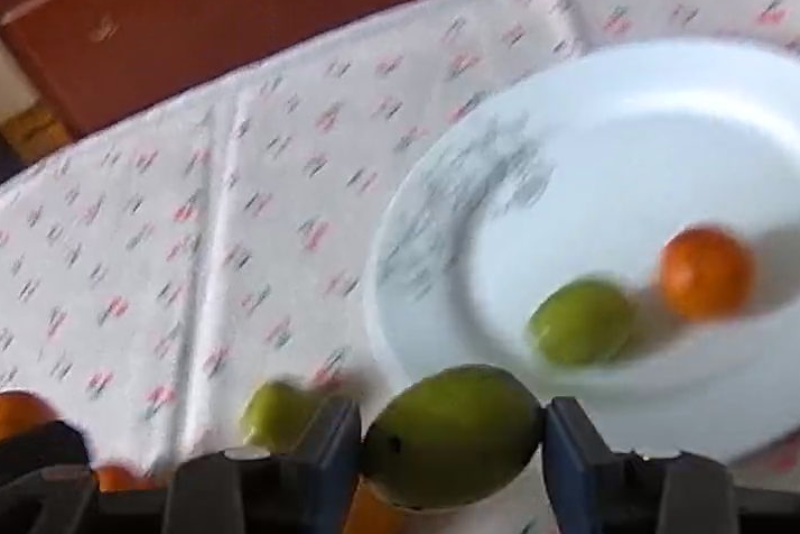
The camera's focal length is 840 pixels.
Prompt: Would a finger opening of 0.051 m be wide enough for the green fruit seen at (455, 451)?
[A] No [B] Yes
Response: B

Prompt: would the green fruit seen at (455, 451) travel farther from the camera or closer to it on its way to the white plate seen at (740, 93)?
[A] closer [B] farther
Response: B

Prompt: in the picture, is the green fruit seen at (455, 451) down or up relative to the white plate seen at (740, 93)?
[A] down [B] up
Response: A

